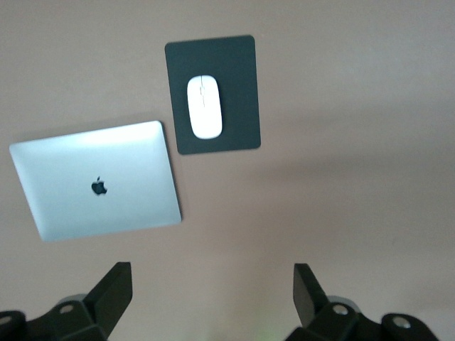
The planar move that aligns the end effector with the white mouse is 3.7 cm left and 15.4 cm up.
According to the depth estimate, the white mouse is 50.6 cm from the camera.
